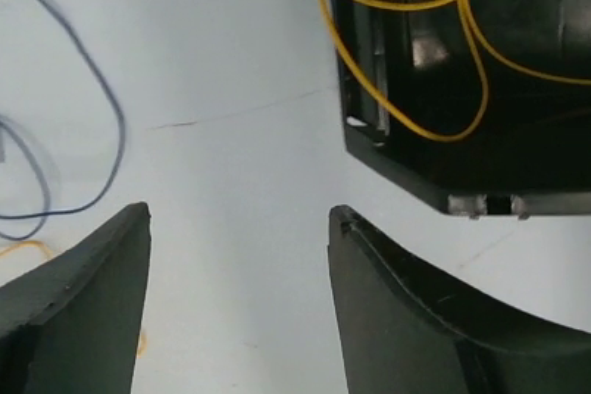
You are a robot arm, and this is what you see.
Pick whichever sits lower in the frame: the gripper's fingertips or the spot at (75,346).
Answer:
the spot at (75,346)
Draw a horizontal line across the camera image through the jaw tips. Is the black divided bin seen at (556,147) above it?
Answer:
yes
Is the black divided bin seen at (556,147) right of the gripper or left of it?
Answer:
right
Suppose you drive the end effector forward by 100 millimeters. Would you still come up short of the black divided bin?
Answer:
no
